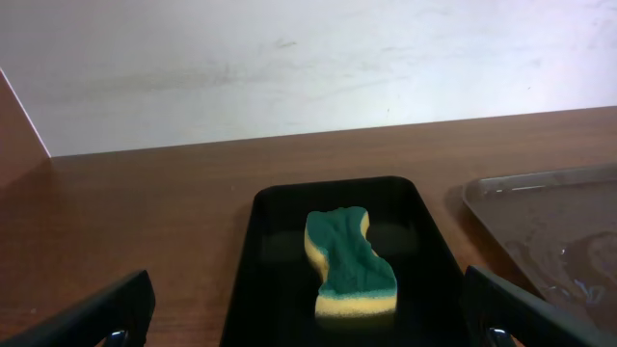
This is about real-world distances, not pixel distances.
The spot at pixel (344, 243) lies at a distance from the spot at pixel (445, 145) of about 0.32 metres.
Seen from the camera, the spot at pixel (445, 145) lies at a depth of 0.53 metres.
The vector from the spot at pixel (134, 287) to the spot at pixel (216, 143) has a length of 0.57 metres.
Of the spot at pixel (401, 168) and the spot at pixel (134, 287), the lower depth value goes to the spot at pixel (134, 287).
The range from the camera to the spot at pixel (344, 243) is 0.30 metres.
